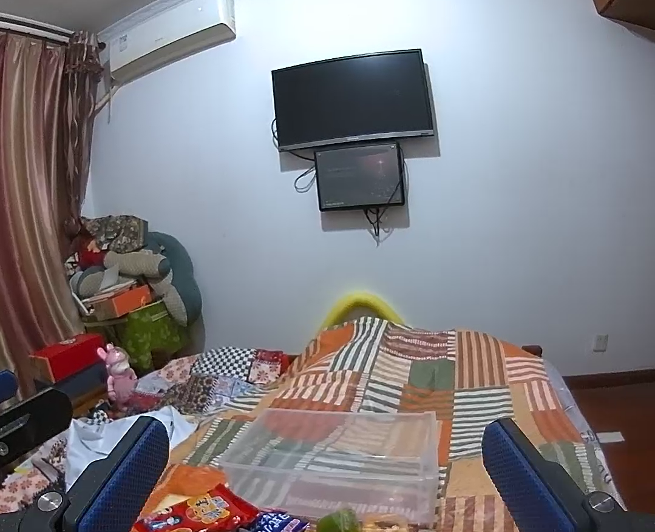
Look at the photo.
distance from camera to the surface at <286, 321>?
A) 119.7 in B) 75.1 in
B) 75.1 in
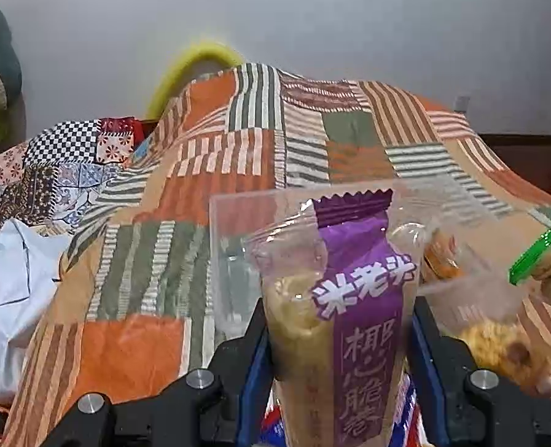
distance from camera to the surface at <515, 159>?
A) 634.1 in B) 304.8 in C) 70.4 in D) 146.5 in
C) 70.4 in
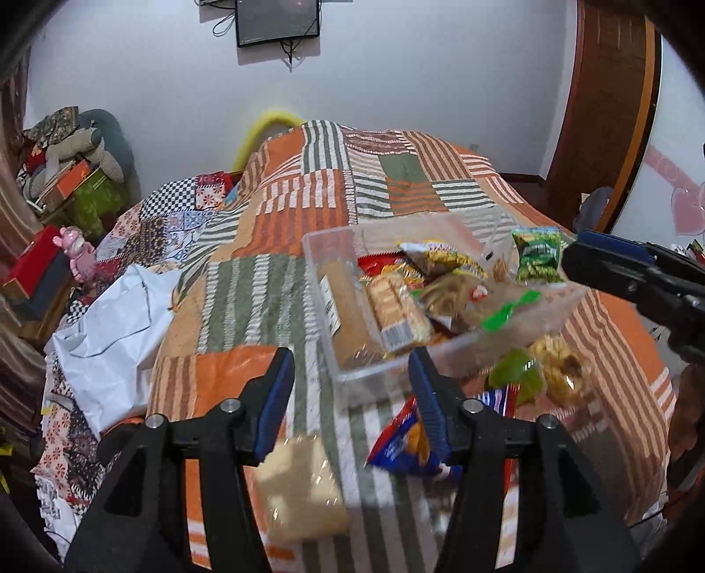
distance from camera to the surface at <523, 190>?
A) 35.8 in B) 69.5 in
B) 69.5 in
